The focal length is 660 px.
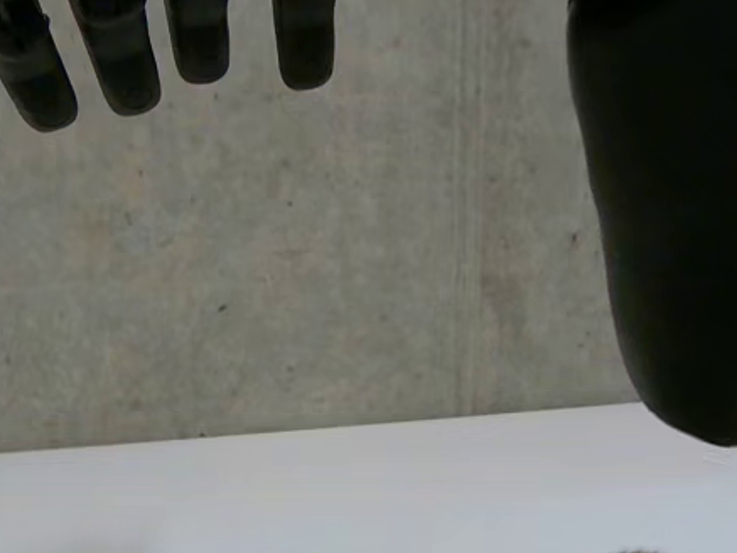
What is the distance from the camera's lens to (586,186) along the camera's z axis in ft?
1.95

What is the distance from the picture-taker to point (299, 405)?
1.732ft

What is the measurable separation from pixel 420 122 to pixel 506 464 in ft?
0.90

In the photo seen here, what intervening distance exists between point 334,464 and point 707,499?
0.24 m

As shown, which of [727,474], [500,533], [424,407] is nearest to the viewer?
[500,533]

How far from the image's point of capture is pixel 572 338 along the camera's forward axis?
0.60 metres

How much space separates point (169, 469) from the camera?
44.6cm

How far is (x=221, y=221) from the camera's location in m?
0.50

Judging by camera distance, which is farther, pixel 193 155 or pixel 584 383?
pixel 584 383

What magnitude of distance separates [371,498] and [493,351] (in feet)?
0.69

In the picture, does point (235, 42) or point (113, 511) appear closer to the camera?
point (113, 511)

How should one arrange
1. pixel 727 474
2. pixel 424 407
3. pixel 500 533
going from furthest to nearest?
pixel 424 407, pixel 727 474, pixel 500 533

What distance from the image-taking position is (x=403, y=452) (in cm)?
48.9

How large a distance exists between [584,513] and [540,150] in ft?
1.01

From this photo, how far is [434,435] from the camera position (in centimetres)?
52.6

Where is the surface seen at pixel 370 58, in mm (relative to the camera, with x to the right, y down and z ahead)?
(1, -173, 526)

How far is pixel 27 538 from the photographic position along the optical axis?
1.157 feet

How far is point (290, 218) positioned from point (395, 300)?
0.361 ft

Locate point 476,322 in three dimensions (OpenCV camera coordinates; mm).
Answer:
(91, 40, 571)

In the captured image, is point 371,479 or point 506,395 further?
point 506,395

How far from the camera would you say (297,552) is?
1.132 feet

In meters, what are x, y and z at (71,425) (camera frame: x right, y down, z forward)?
(-0.220, 0.111, 0.476)

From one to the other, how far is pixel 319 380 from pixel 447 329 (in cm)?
11.7
